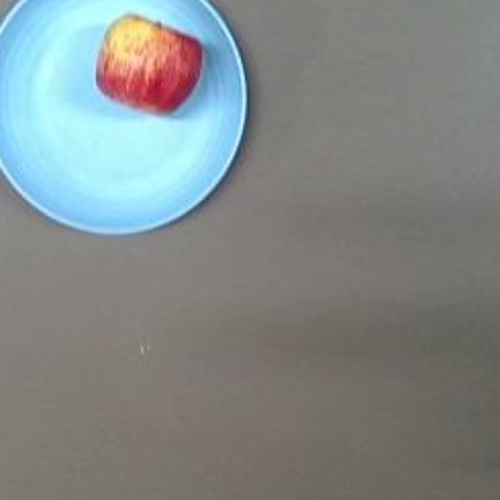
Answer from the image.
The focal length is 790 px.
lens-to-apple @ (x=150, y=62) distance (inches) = 21
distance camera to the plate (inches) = 24
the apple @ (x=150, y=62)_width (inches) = 3
